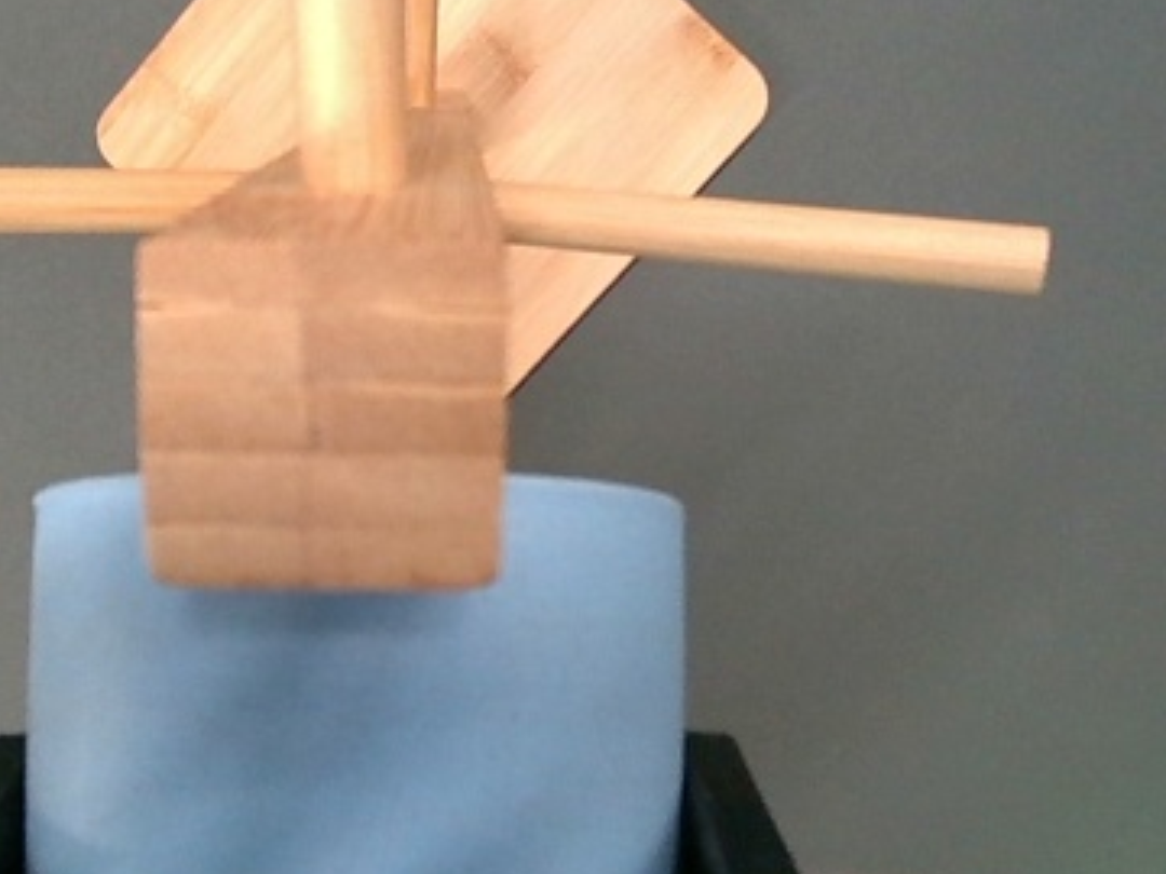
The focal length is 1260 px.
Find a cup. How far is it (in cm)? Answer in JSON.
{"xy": [357, 833], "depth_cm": 10.9}
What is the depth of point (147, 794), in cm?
11.3
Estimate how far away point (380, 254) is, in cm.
8.4
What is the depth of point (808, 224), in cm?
17.8
